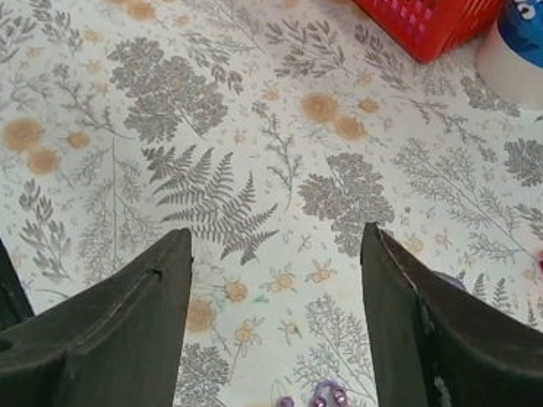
Measured against the claw, the purple earbud at pixel (318, 403) lies right.
The purple earbud at pixel (318, 403) lies ahead of the gripper tips, along the gripper axis, by 7.0 centimeters.
